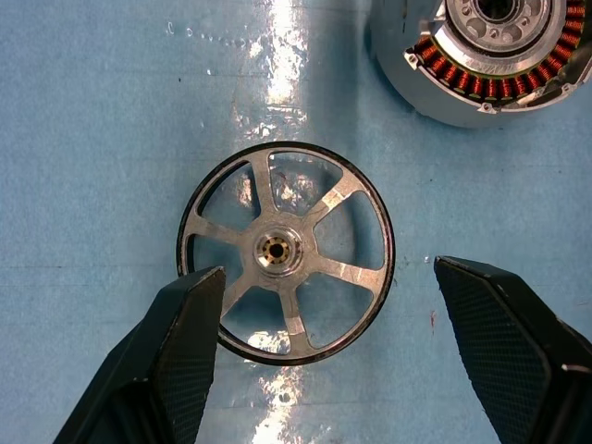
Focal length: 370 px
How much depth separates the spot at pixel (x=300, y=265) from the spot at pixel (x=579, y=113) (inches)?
1.5 inches.
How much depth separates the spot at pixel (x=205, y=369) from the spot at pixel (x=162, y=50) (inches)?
3.0 inches.
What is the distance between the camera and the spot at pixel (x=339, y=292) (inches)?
6.3 inches.
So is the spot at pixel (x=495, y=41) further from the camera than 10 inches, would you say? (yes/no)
No.
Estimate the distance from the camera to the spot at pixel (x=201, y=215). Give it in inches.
5.7 inches.
